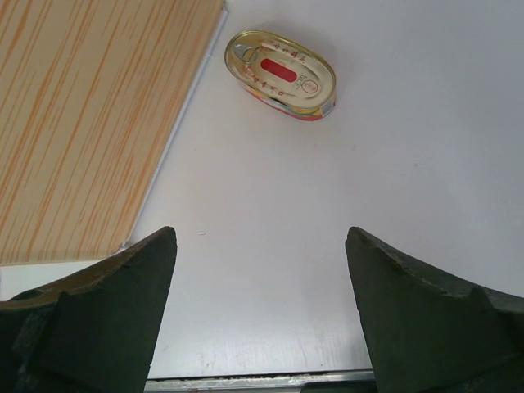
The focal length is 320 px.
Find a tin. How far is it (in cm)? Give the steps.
Location: (286, 75)
Endpoints: (226, 46), (335, 100)
Size in the image = sqrt((335 - 226)^2 + (100 - 46)^2) = 122 px
True size ≈ 15.1 cm
Distance from the camera = focal length * true size / size in the image = 320 * 15.1 / 122 = 39.6 cm
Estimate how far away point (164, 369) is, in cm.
40.7
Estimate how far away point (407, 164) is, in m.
0.368
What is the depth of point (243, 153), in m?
0.417
